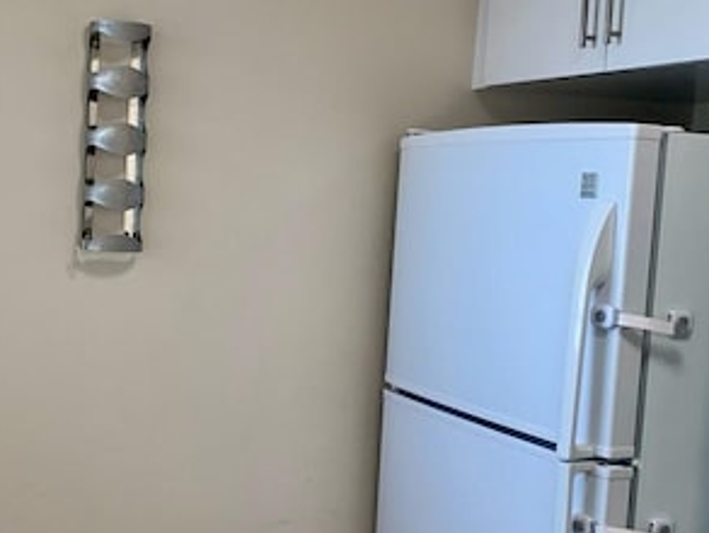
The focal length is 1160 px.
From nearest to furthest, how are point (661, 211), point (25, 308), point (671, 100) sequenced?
1. point (661, 211)
2. point (25, 308)
3. point (671, 100)

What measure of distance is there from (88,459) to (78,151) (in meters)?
0.63

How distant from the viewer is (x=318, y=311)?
2.55 m

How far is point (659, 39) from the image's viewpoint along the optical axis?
6.93 ft

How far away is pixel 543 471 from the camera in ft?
6.64

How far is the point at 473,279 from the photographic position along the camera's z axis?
2.24 meters

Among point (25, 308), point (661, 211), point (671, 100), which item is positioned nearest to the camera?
point (661, 211)

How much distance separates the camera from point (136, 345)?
2.37 m

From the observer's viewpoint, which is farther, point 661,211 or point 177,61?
point 177,61

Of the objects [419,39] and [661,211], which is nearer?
[661,211]

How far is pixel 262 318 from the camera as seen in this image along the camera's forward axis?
2.49 meters

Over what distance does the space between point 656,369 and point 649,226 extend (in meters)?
0.23

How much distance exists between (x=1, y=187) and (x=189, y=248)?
16.3 inches

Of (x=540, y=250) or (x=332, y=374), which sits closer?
(x=540, y=250)

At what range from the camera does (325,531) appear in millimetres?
2586

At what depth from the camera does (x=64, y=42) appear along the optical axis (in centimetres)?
226

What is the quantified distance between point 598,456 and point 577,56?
81 cm

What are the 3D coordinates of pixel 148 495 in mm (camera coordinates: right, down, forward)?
(-434, 485, 2401)

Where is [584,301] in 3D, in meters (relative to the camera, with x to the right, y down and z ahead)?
(0.36, 0.06, 1.90)

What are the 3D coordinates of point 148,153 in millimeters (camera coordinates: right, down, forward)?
(-423, -232, 2361)

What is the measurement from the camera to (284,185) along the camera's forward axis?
2.49 metres

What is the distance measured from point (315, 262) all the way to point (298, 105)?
0.34 metres

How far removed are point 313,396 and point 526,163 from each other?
76cm
